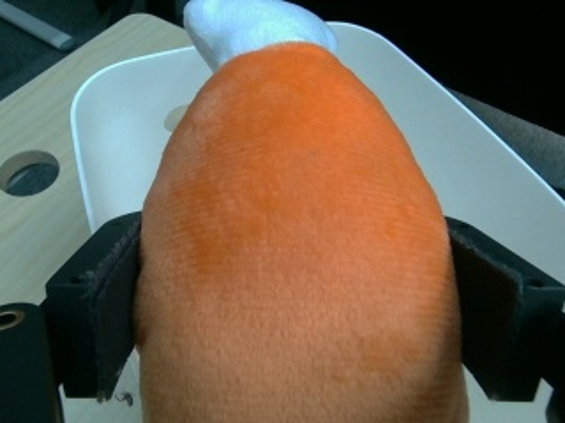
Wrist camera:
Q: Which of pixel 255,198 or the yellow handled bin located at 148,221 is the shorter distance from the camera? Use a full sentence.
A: No yellow handled bin in view, so I can't say.
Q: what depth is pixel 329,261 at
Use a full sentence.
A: Relative to the camera, pixel 329,261 sits at a depth of 66 mm.
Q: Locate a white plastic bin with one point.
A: 484,166
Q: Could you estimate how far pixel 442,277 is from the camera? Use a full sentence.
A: As far as I can tell, pixel 442,277 is 75 mm from the camera.
